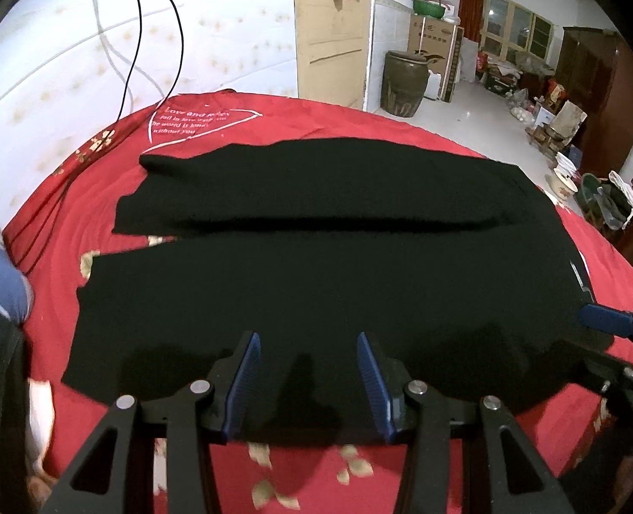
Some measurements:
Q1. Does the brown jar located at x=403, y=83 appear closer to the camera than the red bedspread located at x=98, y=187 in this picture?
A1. No.

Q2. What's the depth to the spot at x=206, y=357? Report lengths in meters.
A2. 0.166 meters or so.

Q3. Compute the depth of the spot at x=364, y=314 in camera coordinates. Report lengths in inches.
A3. 7.4 inches or so.

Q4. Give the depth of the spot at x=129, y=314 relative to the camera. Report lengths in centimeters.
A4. Roughly 18.0 centimeters from the viewpoint.

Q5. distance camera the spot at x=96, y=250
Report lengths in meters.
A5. I'd say 0.220 meters.

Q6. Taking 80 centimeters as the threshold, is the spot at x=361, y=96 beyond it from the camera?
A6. Yes.

